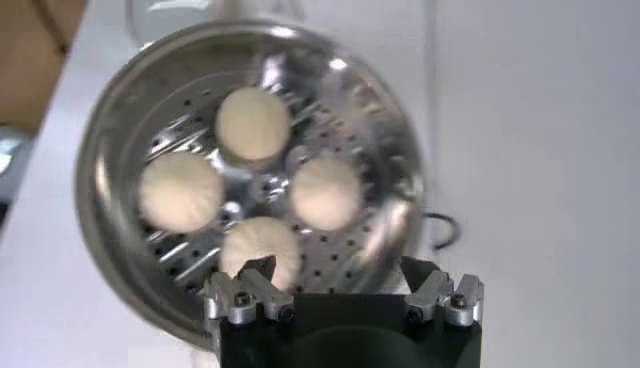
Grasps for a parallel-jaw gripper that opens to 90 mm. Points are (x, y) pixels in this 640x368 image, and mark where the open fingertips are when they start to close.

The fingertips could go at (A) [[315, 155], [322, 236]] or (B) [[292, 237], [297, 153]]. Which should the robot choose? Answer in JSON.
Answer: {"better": "A", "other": "slips"}

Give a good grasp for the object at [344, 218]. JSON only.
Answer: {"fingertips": [[294, 164], [354, 226]]}

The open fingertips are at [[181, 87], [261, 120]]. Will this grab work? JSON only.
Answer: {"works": false, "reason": "finger_hits_object"}

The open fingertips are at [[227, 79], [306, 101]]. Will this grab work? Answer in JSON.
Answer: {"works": false, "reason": "slips"}

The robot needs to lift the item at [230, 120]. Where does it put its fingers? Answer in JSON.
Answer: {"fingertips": [[210, 120], [296, 133]]}

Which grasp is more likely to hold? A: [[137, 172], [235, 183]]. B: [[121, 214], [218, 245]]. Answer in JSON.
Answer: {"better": "A", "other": "slips"}

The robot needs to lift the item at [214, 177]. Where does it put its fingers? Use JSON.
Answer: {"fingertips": [[177, 241], [192, 149]]}

